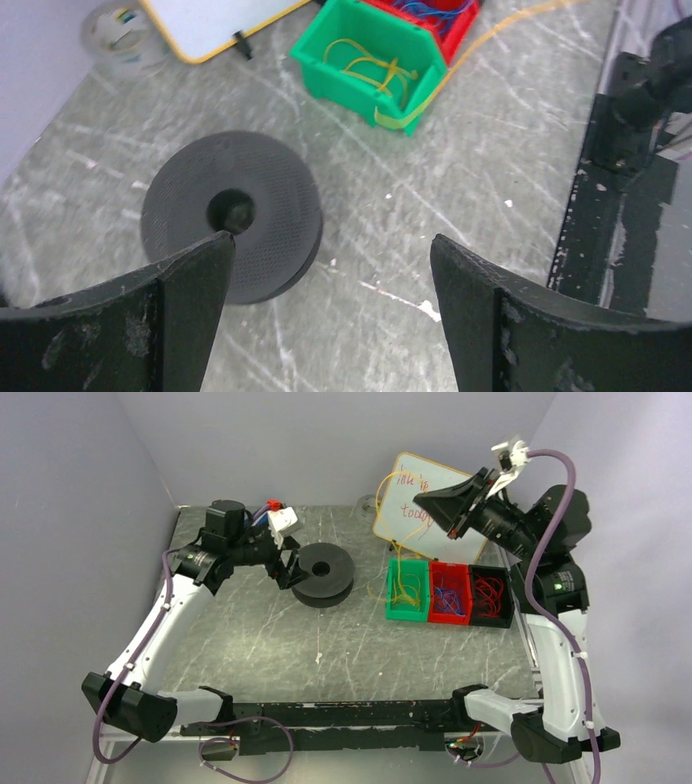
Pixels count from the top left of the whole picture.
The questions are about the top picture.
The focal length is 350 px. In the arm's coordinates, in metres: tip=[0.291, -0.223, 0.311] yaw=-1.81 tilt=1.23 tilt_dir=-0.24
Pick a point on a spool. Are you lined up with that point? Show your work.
Spool: pixel (270, 203)
Going straight down, the gripper lands at: (342, 292)
Offset right in the picture ≈ -0.081 m
Offset up in the picture ≈ 0.090 m
Picture right, in the arm's axes = (cos(yaw), sin(yaw)) = (cos(-1.81), sin(-1.81)) = (-0.237, -0.972)
Picture up, in the arm's axes = (-sin(yaw), cos(yaw)) = (0.972, -0.237)
Move = offset right * picture right + offset up * picture up = -0.081 * (-0.237, -0.972) + 0.090 * (0.972, -0.237) = (0.107, 0.057) m
New position = tip + move = (0.291, -0.223) + (0.107, 0.057) = (0.398, -0.166) m
Length of the move = sqrt(0.107^2 + 0.057^2) = 0.121 m
Lined up (within 0.02 m)? 0.121 >= 0.02, so no
